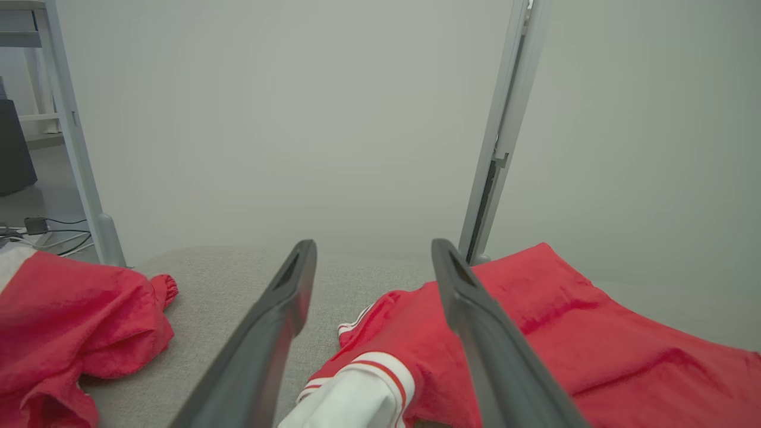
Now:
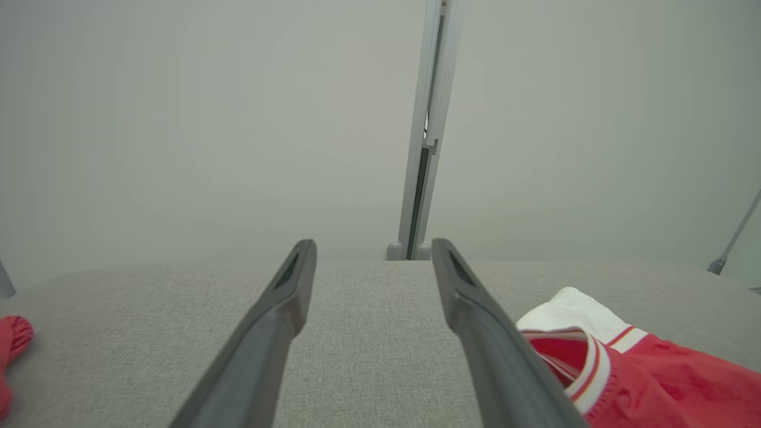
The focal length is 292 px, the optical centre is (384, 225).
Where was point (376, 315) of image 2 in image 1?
hidden
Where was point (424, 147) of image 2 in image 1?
[493, 160]
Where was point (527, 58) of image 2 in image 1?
[608, 77]
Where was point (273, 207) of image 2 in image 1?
[345, 207]
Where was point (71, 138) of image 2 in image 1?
[187, 135]
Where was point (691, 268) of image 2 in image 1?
out of view
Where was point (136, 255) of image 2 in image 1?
[226, 238]
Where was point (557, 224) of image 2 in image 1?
[629, 247]
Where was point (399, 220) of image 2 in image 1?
[461, 228]
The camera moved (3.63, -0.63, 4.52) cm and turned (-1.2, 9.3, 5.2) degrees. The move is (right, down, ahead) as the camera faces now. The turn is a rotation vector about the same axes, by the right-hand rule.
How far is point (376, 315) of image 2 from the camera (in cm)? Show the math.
Match in image 1: hidden, so can't triangulate
Depth by eye ≈ 30.0 cm
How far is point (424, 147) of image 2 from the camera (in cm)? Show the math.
Match in image 1: (493, 160)
Lens distortion: small
Without the rotation = (493, 160) rotated by (1.2, -9.3, -5.2) degrees = (436, 149)
Parallax in x = 436 - 424 = 12 px
Pixels from centre = 436 - 384 = 52 px
Depth = (focal length * move right - pixels from centre * move ahead) / parallax = (292 * 3.63 - 52 * 4.52) / 12 = (1059.96 - 235.04) / 12 = 824.92 / 12 = 68.7 cm
